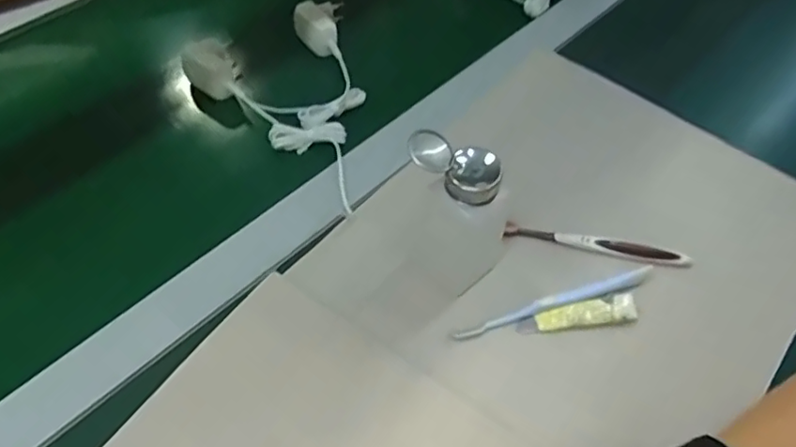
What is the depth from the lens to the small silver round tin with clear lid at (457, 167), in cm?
43.5
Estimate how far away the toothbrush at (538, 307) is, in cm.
51.3
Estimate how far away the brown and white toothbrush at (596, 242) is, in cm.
54.5
